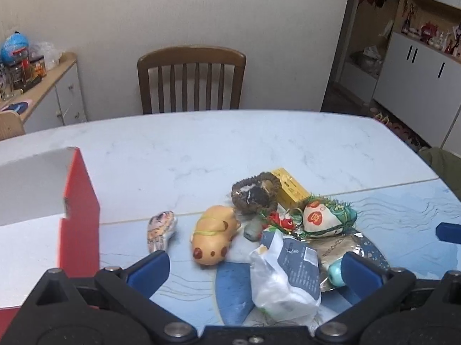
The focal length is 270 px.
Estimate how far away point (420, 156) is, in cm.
63.8
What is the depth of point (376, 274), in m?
0.098
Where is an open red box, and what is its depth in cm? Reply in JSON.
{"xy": [80, 209], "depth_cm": 25.3}
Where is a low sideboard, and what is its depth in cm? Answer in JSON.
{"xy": [46, 92], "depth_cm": 58.3}
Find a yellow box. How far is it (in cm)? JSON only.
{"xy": [291, 188], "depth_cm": 38.3}
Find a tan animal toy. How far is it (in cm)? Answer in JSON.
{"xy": [215, 239], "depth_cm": 29.1}
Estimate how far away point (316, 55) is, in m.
1.221
